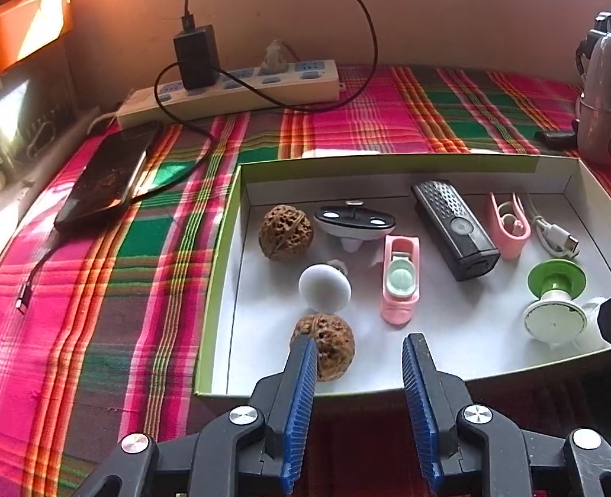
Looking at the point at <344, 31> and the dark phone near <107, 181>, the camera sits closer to the dark phone near <107, 181>.
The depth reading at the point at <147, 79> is 0.457 meters.
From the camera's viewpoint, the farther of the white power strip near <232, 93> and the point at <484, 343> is the white power strip near <232, 93>.
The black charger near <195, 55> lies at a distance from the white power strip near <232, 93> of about 0.064 meters.
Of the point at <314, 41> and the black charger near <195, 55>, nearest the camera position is the black charger near <195, 55>.
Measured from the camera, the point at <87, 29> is 0.389 meters away.
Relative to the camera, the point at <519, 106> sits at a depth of 0.349 meters.
